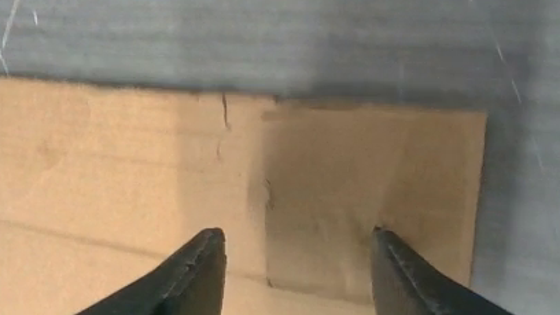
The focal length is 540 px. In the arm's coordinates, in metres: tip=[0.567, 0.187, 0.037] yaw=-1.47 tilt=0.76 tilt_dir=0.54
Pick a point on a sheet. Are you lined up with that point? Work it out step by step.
Sheet: at (77, 153)
Spot straight below the gripper: (314, 221)
Gap right in the picture ≈ -0.093 m
Gap up in the picture ≈ 0.015 m
Picture right, in the arm's axes = (cos(yaw), sin(yaw)) = (cos(-1.47), sin(-1.47)) = (0.101, -0.995)
Picture up, in the arm's axes = (-sin(yaw), cos(yaw)) = (0.995, 0.101)
Move = gap right × picture right + gap up × picture up = -0.093 × (0.101, -0.995) + 0.015 × (0.995, 0.101) = (0.006, 0.094) m
Target = tip + move = (0.567, 0.187) + (0.006, 0.094) = (0.573, 0.281) m
Length of the move = √(0.006² + 0.094²) = 0.094 m
Lined up (within 0.02 m)? 0.094 ≥ 0.02, so no
